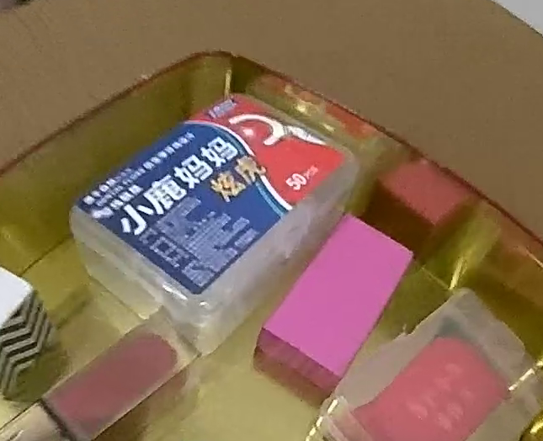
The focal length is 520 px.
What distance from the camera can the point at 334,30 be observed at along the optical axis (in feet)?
1.12

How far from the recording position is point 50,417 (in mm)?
125

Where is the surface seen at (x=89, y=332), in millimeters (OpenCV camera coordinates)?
(-62, 37, 166)

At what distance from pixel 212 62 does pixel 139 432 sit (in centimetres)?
13.8

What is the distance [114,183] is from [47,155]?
2.4 centimetres

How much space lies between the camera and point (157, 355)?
0.14 meters

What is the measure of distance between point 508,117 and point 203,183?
23.0 cm

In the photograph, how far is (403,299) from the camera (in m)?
0.19

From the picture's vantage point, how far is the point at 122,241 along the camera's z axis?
0.505ft

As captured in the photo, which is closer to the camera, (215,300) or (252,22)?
(215,300)

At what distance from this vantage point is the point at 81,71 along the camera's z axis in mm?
278

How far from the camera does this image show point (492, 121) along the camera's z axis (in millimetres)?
300

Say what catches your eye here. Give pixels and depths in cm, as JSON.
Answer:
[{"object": "red insert", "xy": [435, 401], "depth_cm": 14.9}, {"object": "dark red block", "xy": [337, 302], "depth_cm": 17.2}, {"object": "blue-and-red floss box", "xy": [208, 207], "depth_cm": 16.6}]

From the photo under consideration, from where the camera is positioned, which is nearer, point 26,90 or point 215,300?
point 215,300

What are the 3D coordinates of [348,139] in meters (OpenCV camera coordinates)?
(0.030, -0.031, 0.195)

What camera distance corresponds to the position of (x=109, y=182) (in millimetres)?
168

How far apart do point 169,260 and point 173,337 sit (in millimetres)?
23

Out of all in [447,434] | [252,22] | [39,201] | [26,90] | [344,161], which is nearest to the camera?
[447,434]
